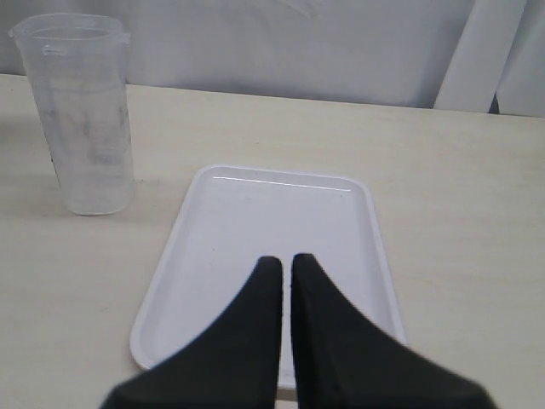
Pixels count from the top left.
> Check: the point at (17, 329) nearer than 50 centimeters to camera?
yes
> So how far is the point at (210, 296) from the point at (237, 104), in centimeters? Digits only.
39.7
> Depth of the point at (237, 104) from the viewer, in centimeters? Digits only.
67.4
